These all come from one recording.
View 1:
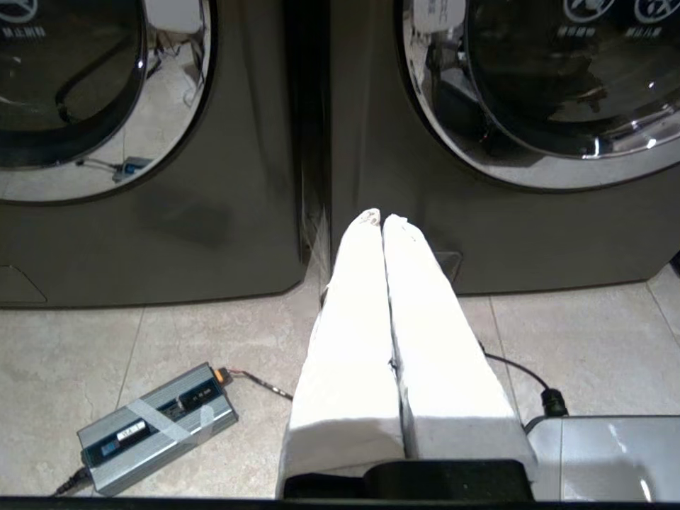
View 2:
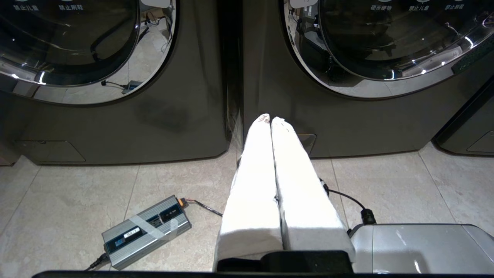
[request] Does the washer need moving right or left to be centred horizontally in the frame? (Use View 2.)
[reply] left
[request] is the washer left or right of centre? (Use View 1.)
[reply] right
